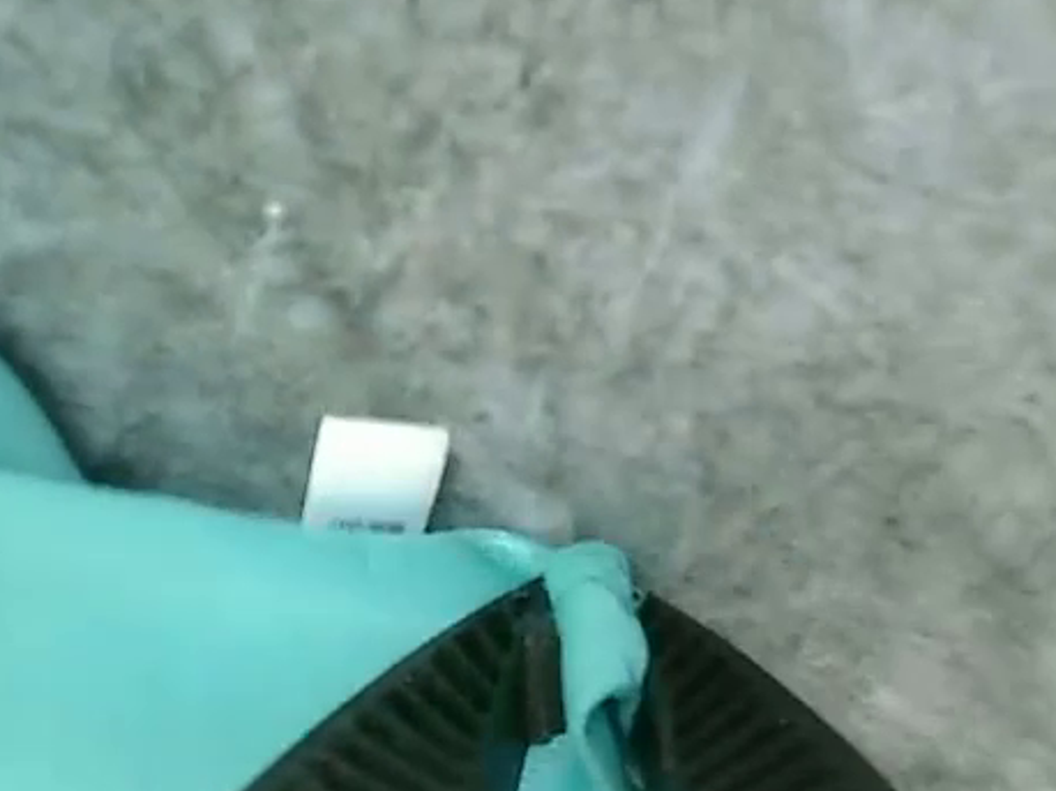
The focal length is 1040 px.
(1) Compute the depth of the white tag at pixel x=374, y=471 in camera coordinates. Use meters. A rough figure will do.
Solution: 0.12 m
